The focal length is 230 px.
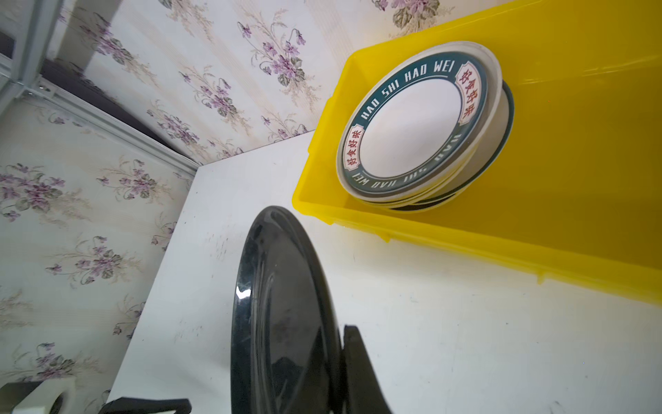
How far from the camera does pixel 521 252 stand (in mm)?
156

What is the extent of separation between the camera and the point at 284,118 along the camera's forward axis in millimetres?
531

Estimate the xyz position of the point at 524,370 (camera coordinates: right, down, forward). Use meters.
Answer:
(0.164, 0.134, 0.201)

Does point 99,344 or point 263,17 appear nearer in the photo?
point 263,17

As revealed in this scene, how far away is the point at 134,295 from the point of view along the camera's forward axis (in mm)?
656

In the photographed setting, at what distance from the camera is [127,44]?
47.1 cm

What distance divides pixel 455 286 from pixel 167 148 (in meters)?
0.829

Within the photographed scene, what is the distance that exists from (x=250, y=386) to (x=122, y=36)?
0.634 m

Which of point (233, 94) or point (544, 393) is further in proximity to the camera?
point (233, 94)

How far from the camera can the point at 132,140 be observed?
65.8 centimetres

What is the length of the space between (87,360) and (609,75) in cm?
107.9

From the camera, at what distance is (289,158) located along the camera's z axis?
0.510 metres

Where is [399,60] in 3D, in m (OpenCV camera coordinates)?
(0.089, -0.190, 0.324)

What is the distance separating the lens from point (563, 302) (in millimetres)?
204

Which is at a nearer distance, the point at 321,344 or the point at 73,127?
the point at 321,344

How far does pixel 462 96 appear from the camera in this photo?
0.791 ft

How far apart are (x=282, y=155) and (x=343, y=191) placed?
0.231 meters

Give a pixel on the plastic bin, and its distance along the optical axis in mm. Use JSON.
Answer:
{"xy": [591, 143], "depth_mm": 231}
